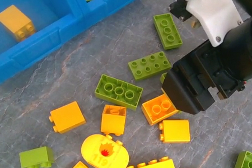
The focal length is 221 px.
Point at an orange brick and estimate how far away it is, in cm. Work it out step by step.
Position in the image: (15, 21)
Edges: (8, 30), (24, 15)
Size in the image = √((24 - 8)² + (30 - 15)²) = 22 px
Real size ≈ 3.2 cm
Distance from the camera = focal length · real size / size in the image = 221 · 3.2 / 22 = 32.1 cm
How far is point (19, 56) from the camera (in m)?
0.285
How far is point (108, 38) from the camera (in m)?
0.369
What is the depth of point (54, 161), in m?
0.299
